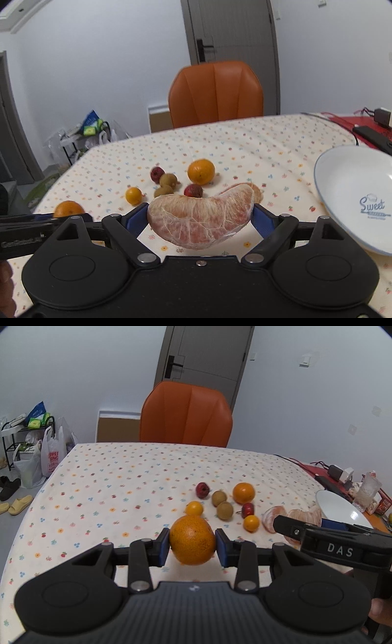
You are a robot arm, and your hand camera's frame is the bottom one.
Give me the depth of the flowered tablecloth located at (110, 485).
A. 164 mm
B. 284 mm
B
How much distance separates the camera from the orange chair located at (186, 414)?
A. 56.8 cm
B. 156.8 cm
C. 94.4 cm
C
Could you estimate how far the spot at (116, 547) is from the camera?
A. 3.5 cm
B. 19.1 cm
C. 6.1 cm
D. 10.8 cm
B
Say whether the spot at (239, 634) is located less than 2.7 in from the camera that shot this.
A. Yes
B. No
A
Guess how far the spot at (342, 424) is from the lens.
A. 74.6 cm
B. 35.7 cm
A
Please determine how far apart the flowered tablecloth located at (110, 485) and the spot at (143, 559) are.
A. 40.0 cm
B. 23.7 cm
B
